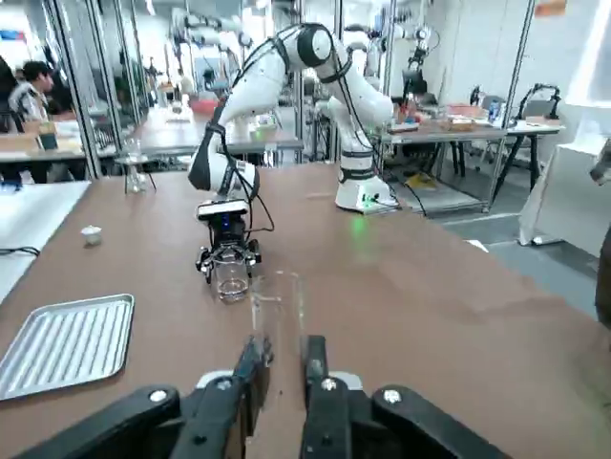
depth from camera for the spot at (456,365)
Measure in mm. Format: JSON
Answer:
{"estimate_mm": 643}
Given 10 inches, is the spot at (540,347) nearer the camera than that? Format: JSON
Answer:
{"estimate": false}
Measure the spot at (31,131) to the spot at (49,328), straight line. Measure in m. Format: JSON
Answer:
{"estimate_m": 2.326}
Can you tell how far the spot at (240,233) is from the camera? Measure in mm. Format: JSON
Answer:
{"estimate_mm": 860}
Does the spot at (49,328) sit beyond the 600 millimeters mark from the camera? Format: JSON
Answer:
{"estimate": true}
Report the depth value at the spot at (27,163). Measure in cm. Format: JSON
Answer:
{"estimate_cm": 221.2}
